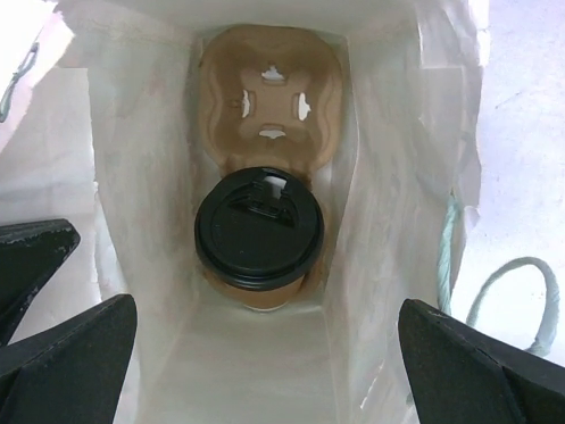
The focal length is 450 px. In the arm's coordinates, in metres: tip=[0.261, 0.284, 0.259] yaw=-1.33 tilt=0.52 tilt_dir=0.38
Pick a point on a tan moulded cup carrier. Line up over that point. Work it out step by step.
Tan moulded cup carrier: at (269, 107)
Where the gripper would land: (287, 190)
Gap right in the image ~ -0.019 m
Gap up in the image ~ 0.050 m
Image right, in the arm's axes = (cos(yaw), sin(yaw)) = (cos(-1.33), sin(-1.33)) = (0.238, -0.971)
Image up, in the arm's axes = (-sin(yaw), cos(yaw)) = (0.971, 0.238)
Move = gap right * image right + gap up * image up = -0.019 * (0.238, -0.971) + 0.050 * (0.971, 0.238) = (0.044, 0.030) m
Target = tip + move = (0.261, 0.284) + (0.044, 0.030) = (0.305, 0.314) m
Distance to move = sqrt(0.044**2 + 0.030**2) = 0.053 m
Already lined up (within 0.02 m)? 0.053 >= 0.02, so no
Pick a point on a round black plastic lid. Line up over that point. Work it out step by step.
Round black plastic lid: at (259, 222)
Where the gripper would land: (287, 190)
Gap right in the image ~ -0.017 m
Gap up in the image ~ -0.019 m
Image right, in the arm's axes = (cos(yaw), sin(yaw)) = (cos(-1.33), sin(-1.33)) = (0.238, -0.971)
Image up, in the arm's axes = (-sin(yaw), cos(yaw)) = (0.971, 0.238)
Move = gap right * image right + gap up * image up = -0.017 * (0.238, -0.971) + (-0.019) * (0.971, 0.238) = (-0.022, 0.012) m
Target = tip + move = (0.261, 0.284) + (-0.022, 0.012) = (0.239, 0.296) m
Distance to move = sqrt((-0.022)**2 + 0.012**2) = 0.025 m
Already lined up (within 0.02 m)? 0.025 >= 0.02, so no
